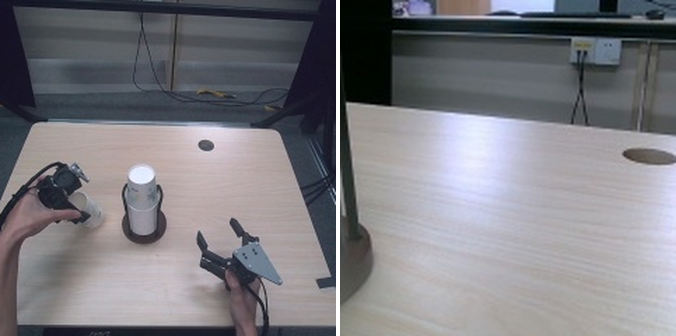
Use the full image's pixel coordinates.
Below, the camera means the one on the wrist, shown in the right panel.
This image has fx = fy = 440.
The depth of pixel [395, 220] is 0.285m.
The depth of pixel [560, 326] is 0.199m.
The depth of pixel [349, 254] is 0.227m.
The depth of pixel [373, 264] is 0.237m.
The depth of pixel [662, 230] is 0.287m.
